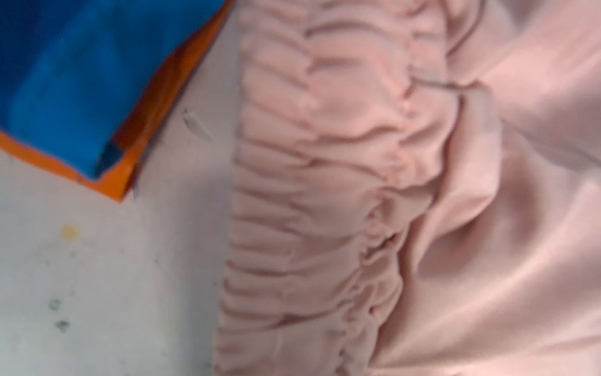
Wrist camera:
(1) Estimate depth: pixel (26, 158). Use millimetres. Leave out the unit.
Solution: 73
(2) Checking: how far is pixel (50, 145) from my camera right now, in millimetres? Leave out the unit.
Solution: 65
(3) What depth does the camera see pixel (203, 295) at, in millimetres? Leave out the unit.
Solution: 87
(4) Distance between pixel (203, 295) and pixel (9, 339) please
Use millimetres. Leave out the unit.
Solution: 53
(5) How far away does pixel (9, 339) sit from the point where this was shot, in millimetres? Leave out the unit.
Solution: 78
